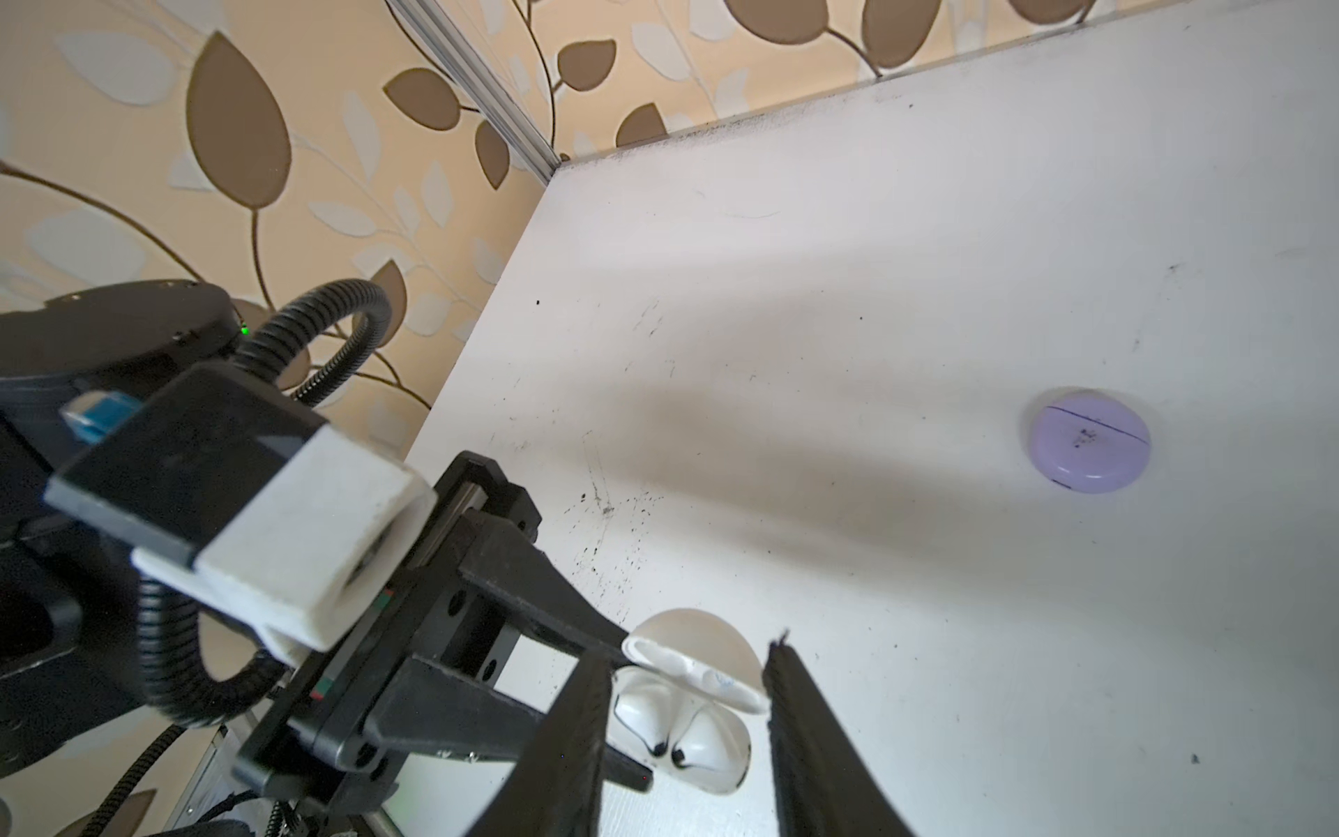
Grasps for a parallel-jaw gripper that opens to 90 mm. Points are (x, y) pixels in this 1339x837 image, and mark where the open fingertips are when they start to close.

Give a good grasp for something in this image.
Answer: [[1009, 425], [1172, 477]]

